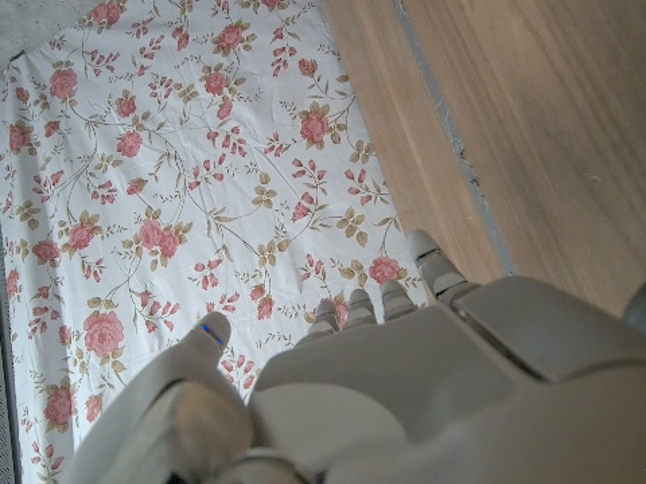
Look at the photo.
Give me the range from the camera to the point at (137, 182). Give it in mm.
Approximately 590 millimetres
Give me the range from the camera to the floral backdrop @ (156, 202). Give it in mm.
Approximately 577 millimetres
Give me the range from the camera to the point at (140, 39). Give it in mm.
Approximately 666 millimetres
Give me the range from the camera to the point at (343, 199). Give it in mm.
Approximately 548 millimetres
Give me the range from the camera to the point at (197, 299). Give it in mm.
Approximately 532 millimetres
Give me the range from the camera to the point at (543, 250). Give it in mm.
Approximately 212 millimetres
